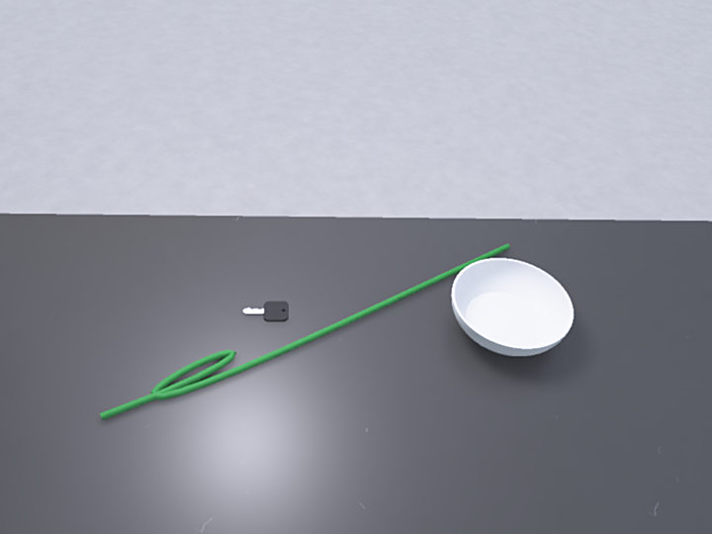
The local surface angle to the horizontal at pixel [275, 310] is 0 degrees.
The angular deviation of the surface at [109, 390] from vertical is 90 degrees.
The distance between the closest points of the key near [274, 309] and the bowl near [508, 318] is 17.7 cm.
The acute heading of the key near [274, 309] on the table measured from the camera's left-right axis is 4 degrees.
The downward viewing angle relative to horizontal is 45 degrees.
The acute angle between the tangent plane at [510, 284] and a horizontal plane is 47 degrees.
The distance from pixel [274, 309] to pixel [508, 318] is 26.0 cm.
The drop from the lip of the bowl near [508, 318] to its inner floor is 3.4 cm.
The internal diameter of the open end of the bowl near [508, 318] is 12.5 cm.
